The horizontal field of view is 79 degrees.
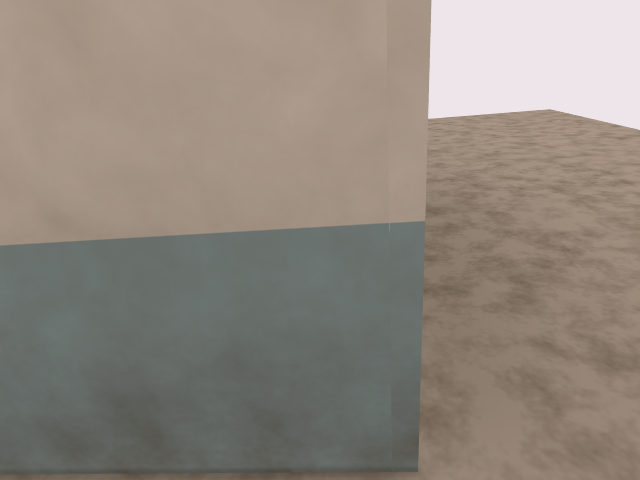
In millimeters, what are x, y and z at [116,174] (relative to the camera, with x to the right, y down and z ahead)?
(-562, -181, 1079)

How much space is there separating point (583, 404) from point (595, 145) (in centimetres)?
557.4

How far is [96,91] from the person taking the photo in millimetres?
990

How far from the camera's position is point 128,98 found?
39.10 inches

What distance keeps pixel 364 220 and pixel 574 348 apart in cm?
167.2

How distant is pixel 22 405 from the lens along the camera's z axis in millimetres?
1481

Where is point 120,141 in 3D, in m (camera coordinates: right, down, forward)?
(-0.531, -0.262, 1.040)

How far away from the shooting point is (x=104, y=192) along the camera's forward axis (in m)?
1.10

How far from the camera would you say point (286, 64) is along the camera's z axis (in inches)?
37.05

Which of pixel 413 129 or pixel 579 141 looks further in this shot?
pixel 579 141

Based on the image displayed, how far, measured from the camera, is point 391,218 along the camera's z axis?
109.1 cm

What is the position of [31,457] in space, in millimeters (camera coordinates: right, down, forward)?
(-1187, 895, 1607)

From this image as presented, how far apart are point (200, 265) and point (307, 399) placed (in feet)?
2.04

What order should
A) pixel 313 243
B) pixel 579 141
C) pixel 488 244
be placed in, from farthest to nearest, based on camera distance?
pixel 579 141 → pixel 488 244 → pixel 313 243

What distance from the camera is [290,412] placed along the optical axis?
1423mm

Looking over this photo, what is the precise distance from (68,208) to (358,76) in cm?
89.5

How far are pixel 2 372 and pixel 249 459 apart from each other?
3.156 ft

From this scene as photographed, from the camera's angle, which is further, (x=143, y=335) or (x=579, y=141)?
(x=579, y=141)

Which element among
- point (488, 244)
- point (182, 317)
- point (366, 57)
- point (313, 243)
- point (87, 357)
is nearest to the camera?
point (366, 57)

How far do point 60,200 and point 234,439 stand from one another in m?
1.04

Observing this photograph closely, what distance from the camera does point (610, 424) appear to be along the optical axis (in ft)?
5.37

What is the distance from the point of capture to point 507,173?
16.369ft

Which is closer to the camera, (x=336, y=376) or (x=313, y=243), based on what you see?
(x=313, y=243)
